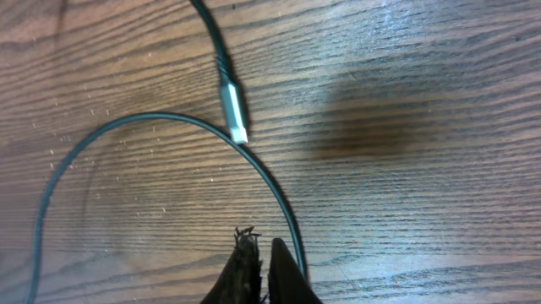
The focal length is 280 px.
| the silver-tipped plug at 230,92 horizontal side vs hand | Left |
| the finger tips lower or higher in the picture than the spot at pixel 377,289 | Higher |
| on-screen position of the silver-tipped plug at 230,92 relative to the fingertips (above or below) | Above |
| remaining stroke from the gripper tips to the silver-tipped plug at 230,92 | 64 mm |
